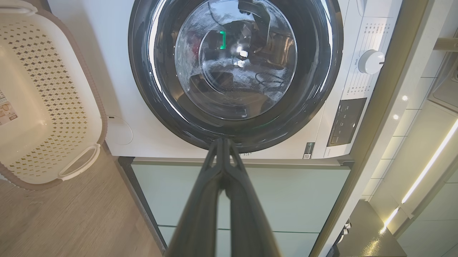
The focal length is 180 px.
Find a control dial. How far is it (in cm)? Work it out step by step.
Pixel: (371, 61)
Endpoints: (367, 73), (374, 50)
Span in pixels = √((374 − 367)² + (73 − 50)²) = 24 px
Actual span ≈ 5.5 cm
Depth = focal length × actual span / span in pixels = 180 × 5.5 / 24 = 41.2 cm
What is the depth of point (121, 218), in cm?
71.7
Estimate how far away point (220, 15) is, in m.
0.40
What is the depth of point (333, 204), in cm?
67.2
